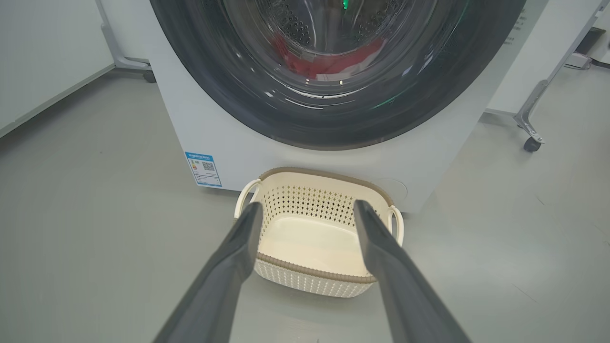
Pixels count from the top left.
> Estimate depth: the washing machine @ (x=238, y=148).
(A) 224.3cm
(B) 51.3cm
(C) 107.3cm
(B) 51.3cm
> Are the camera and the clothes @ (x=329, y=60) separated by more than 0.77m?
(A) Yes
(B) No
(B) No
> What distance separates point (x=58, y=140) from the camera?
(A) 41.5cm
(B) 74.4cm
(B) 74.4cm
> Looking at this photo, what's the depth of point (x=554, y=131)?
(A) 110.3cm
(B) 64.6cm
(A) 110.3cm
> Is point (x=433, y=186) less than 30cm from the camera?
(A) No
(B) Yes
(A) No
